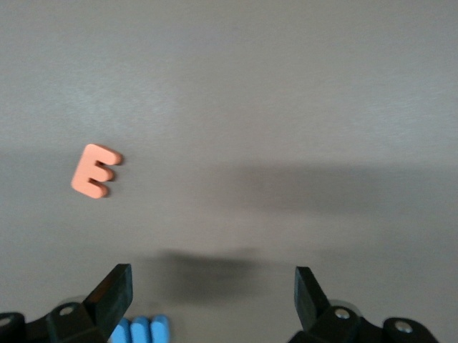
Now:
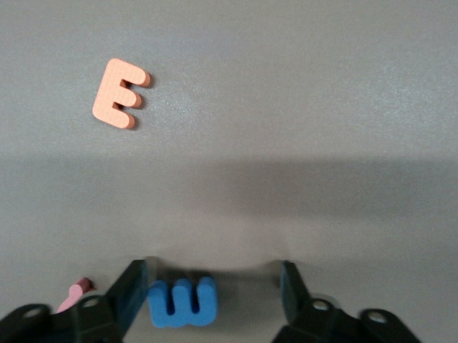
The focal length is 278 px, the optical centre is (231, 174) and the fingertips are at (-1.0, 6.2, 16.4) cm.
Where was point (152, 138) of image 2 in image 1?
[121, 203]
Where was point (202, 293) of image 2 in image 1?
[155, 329]
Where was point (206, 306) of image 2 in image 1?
[158, 339]
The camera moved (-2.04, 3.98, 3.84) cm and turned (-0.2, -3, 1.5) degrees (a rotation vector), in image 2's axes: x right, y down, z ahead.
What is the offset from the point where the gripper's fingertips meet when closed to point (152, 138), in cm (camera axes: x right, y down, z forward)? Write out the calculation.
Same point in image 1: (121, 203)
Lens distortion: small
Corrected for the turn = (121, 203) rotated by (0.2, 3, -1.5) degrees = (138, 204)
Parallax in y = 204 − 138 = 66 px
Pixels from centre = 204 − 174 = 30 px
Depth = (focal length × move down − pixels from centre × move ahead) / parallax = (278 × 3.98 − 30 × 3.84) / 66 = (1106.44 − 115.2) / 66 = 991.24 / 66 = 15.0 cm
Right of the camera = (x − centre x) × depth / focal length = (152 − 231) × 15.0 / 278 = -4.3 cm
Down from the camera = (y − centre y) × depth / focal length = (138 − 174) × 15.0 / 278 = -1.9 cm
From the fingertips = (right, down, depth) − fingertips = (-4.3, -1.9, 15.0) − (-1.0, 6.2, 16.4) = (-3.3, -8.1, -1.4) cm
Between the fingers? no
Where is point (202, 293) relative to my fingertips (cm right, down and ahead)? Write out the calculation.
Same point in image 1: (155, 329)
Lens distortion: small
Corrected for the turn = (155, 329) rotated by (0.2, 3, -1.5) degrees = (175, 328)
Parallax in y = 328 − 293 = 35 px
Pixels from centre = 328 − 174 = 154 px
Depth = (focal length × move down − pixels from centre × move ahead) / parallax = (278 × 3.98 − 154 × 3.84) / 35 = (1106.44 − 591.36) / 35 = 515.08 / 35 = 14.7 cm
Right of the camera = (x − centre x) × depth / focal length = (202 − 231) × 14.7 / 278 = -1.5 cm
Down from the camera = (y − centre y) × depth / focal length = (293 − 174) × 14.7 / 278 = 6.3 cm
From the fingertips = (right, down, depth) − fingertips = (-1.5, 6.3, 14.7) − (-1.0, 6.2, 16.4) = (-0.5, 0.1, -1.7) cm
Between the fingers? yes
